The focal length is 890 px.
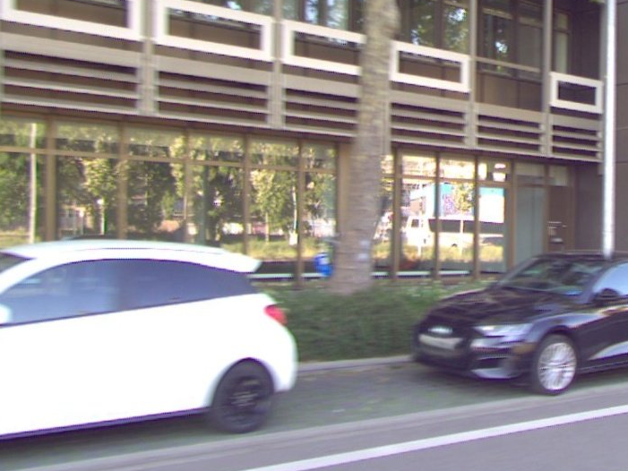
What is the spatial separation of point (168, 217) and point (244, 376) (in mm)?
24389

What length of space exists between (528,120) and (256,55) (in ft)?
26.0

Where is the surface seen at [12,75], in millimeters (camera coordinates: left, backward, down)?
(4632, -14990, -2418)

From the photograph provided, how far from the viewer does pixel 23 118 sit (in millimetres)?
16814

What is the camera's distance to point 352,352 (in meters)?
10.7

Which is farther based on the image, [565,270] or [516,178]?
[516,178]

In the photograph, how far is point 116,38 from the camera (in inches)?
662

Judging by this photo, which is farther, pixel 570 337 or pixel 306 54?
pixel 306 54

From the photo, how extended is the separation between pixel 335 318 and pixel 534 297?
277 centimetres

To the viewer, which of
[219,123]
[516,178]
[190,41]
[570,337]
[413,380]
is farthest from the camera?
[516,178]

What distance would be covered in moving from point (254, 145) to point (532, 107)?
25.0ft

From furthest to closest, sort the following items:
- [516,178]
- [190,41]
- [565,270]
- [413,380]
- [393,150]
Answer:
1. [516,178]
2. [393,150]
3. [190,41]
4. [565,270]
5. [413,380]

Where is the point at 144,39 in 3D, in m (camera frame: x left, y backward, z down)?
(2.82, -15.97, -3.22)

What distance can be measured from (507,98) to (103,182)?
46.8 ft

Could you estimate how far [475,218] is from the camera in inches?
848

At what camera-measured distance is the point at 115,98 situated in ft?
55.2

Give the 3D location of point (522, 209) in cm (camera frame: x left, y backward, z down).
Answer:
(-603, -2507, -71)

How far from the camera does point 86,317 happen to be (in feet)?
22.1

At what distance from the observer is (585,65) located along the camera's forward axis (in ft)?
75.8

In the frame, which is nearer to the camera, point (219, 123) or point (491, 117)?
point (219, 123)

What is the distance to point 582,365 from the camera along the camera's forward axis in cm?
917

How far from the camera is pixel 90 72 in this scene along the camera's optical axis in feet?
50.8

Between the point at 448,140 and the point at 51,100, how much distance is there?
832cm
